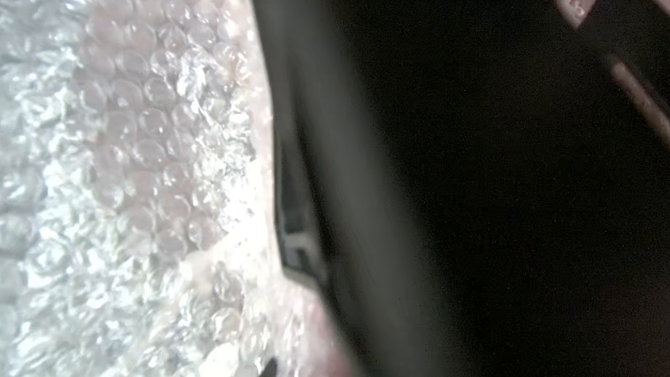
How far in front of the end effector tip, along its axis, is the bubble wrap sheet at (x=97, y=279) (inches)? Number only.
0.3

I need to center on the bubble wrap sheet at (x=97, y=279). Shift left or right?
left

